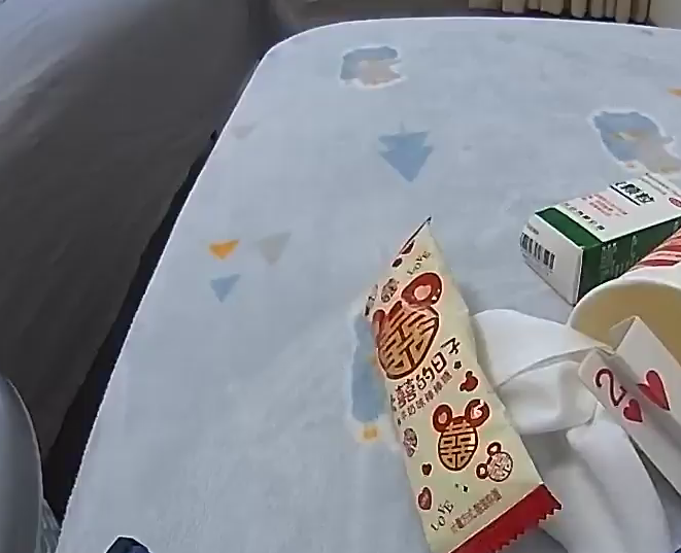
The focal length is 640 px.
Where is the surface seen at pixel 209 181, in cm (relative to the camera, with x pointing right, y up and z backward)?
(-7.7, 5.7, -36.6)

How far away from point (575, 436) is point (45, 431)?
0.511 m

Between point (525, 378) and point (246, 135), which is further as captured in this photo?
point (246, 135)

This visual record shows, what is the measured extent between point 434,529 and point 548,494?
42 mm

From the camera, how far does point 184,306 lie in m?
0.285

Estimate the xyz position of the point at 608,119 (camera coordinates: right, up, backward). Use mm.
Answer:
(172, 108, -382)

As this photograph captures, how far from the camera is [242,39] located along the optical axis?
1029 mm

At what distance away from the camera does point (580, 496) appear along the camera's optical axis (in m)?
0.177

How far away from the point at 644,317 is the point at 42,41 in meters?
0.690

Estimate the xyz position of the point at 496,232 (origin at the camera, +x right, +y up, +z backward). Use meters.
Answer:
(0.075, 0.022, -0.300)

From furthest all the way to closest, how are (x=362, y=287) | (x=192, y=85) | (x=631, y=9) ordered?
(x=631, y=9) > (x=192, y=85) > (x=362, y=287)

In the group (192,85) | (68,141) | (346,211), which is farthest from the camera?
(192,85)

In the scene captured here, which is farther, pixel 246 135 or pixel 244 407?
pixel 246 135

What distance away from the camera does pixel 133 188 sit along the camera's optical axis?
71.5cm

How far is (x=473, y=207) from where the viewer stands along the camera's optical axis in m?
0.318

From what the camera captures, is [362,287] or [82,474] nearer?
[82,474]

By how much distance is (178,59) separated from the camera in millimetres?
819

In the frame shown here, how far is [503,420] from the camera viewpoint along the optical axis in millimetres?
174

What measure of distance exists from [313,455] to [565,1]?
1.832 metres

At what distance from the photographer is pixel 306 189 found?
345 millimetres

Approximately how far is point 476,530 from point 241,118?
333 millimetres

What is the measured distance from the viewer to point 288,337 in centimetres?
26.2

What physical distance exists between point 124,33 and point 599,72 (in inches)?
21.34
